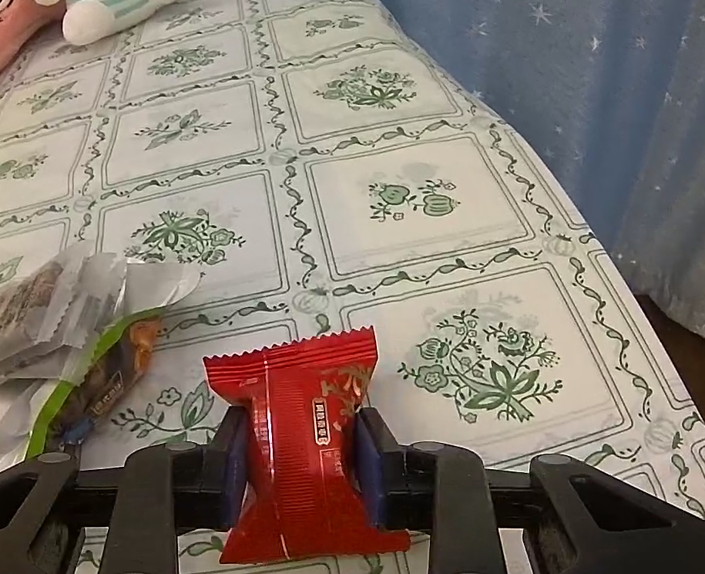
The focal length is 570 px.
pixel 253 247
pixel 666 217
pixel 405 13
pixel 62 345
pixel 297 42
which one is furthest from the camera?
pixel 666 217

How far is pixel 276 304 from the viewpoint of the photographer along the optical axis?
218 millimetres

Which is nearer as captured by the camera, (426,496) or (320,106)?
(426,496)

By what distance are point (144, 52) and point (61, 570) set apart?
38.5 centimetres

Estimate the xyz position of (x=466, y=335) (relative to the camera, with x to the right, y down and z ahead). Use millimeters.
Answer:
(40, 17, 202)

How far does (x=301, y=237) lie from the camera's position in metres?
0.240

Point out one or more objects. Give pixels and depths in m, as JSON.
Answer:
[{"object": "red foil snack packet", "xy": [303, 445], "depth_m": 0.128}]

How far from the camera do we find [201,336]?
210 millimetres

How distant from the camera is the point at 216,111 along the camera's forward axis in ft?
0.996

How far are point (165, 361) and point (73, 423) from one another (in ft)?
0.148

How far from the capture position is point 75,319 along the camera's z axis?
0.557ft

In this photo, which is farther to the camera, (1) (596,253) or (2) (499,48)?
(2) (499,48)

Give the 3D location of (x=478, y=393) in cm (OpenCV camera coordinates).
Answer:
(4.2, 3.5, 18.7)

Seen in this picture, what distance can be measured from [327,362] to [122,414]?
0.302ft

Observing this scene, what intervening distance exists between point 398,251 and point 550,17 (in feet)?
1.863

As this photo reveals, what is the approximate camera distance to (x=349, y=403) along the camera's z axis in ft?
0.453

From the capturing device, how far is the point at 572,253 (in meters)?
0.222

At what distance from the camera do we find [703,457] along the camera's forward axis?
0.161m
